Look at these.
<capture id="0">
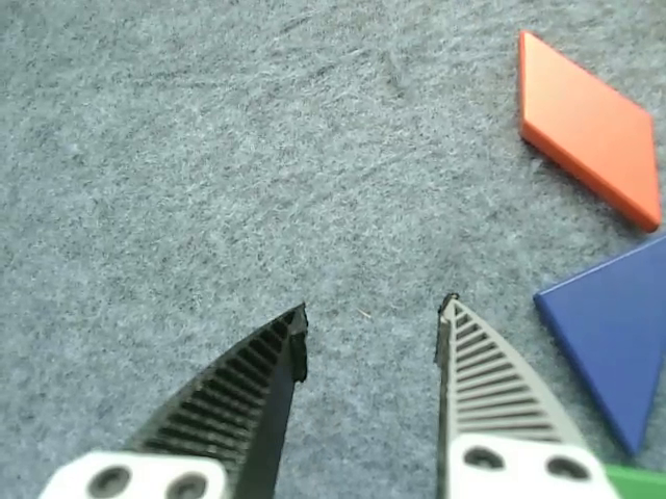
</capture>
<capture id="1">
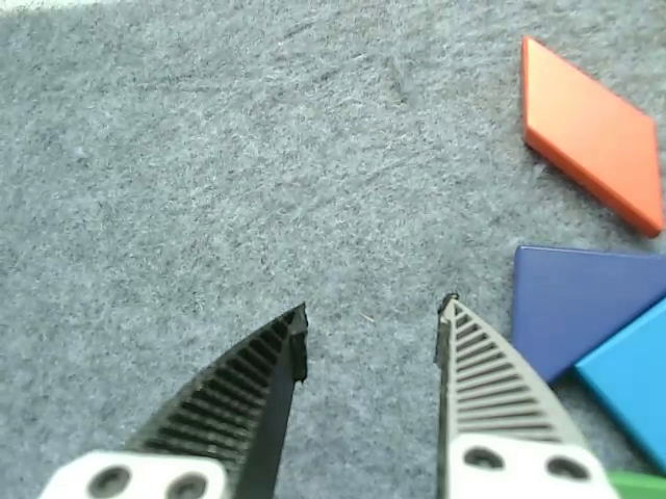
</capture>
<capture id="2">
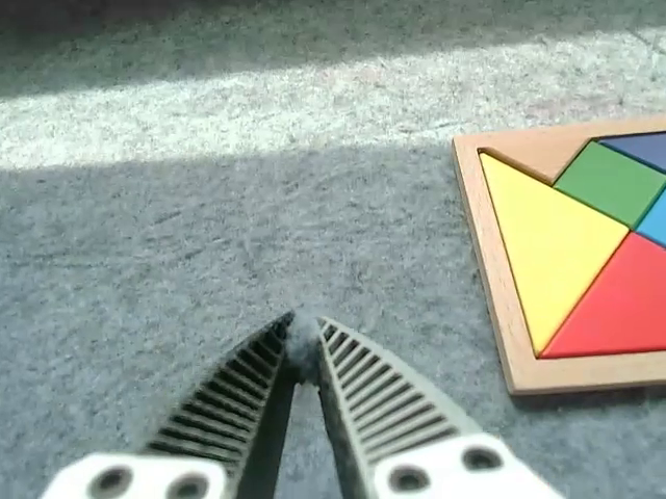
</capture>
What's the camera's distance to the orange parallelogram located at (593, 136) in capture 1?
From the lens, the orange parallelogram located at (593, 136) in capture 1 is about 14.0 centimetres away.
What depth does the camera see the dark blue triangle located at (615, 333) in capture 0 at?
The picture puts the dark blue triangle located at (615, 333) in capture 0 at a depth of 12.6 centimetres.
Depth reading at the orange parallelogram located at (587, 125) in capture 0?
The distance from the camera to the orange parallelogram located at (587, 125) in capture 0 is 14.0 centimetres.
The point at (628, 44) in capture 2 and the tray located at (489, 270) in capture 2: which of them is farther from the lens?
For the point at (628, 44) in capture 2 versus the tray located at (489, 270) in capture 2, the deeper object is the point at (628, 44) in capture 2.
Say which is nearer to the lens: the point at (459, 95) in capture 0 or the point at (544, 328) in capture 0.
For the point at (459, 95) in capture 0 versus the point at (544, 328) in capture 0, closer to the camera is the point at (544, 328) in capture 0.
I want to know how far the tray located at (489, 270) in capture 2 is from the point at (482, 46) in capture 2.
From the tray located at (489, 270) in capture 2 to the point at (482, 46) in capture 2 it is 15.2 centimetres.
